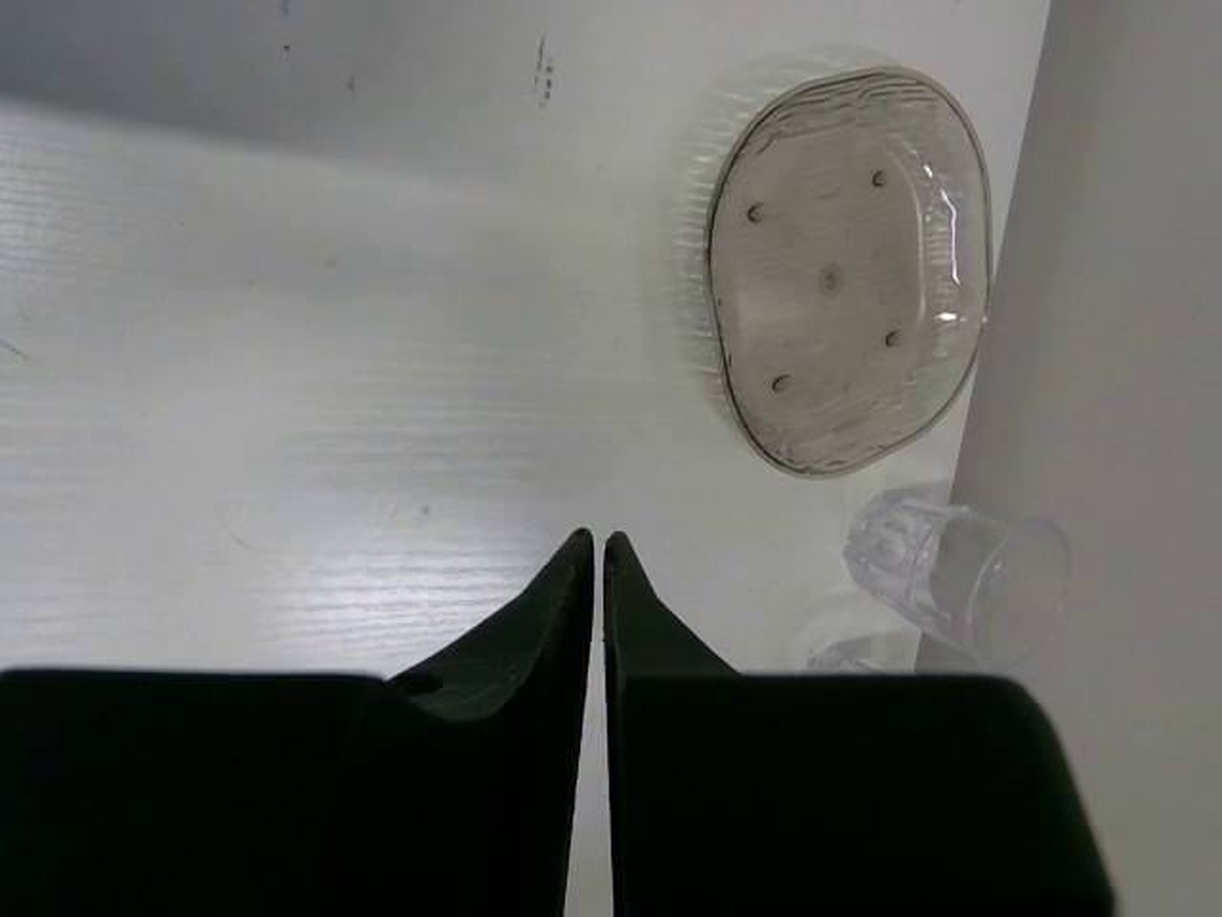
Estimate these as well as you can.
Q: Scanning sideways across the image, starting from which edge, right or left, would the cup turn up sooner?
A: right
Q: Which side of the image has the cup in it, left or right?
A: right
